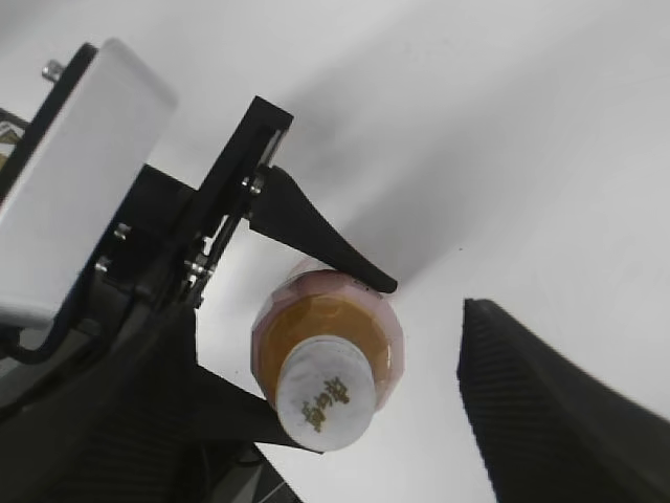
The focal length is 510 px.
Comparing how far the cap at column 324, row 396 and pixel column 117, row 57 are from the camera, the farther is the cap at column 324, row 396.
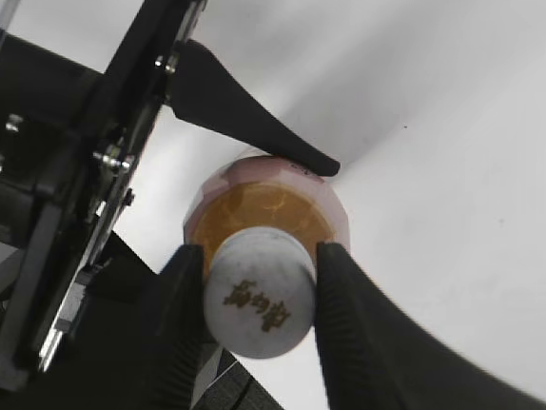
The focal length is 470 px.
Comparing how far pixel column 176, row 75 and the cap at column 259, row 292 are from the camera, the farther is pixel column 176, row 75.
